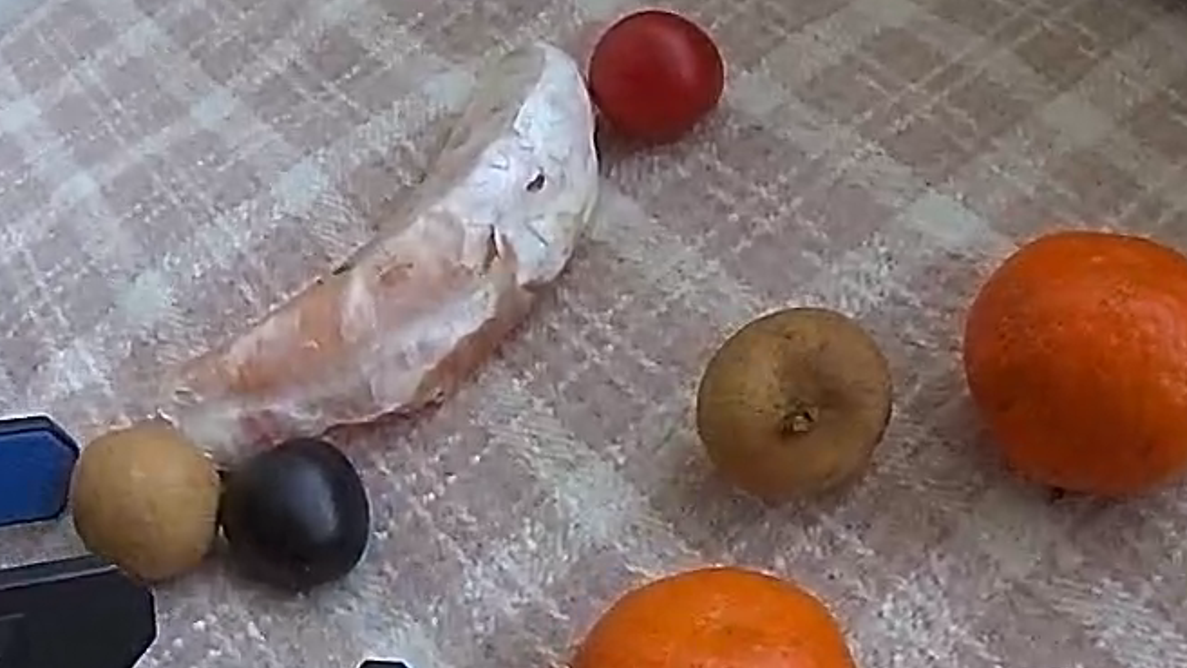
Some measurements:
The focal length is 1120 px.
**If this photo were flipped top-to-bottom, would the dark fruit at <295, 509> be to the left or right of the brown fruit at <798, 395>?**
left

**Would the brown fruit at <798, 395> have to move leftward in the image to sit directly above or below the dark fruit at <295, 509>?**
yes

